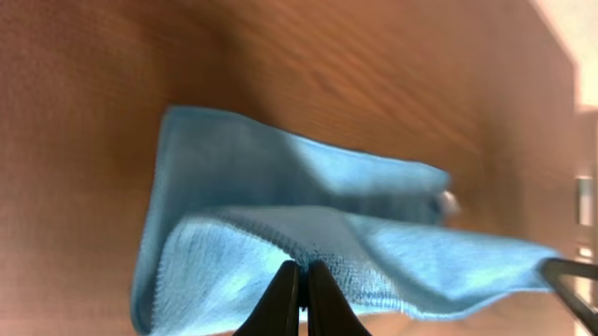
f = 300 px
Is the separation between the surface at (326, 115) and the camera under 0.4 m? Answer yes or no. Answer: yes
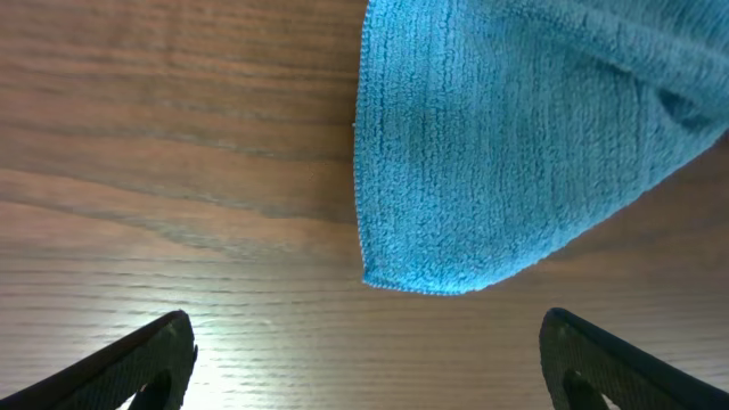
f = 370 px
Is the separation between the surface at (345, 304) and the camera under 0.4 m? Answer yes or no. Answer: yes
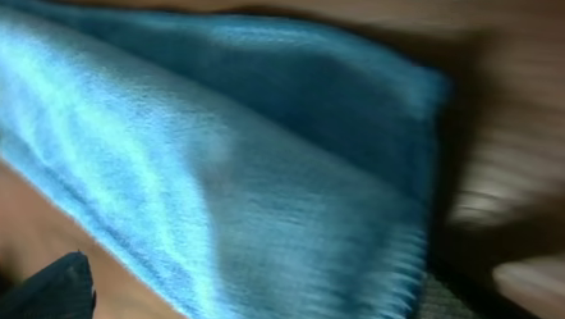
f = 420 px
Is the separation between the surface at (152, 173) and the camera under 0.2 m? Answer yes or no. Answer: yes
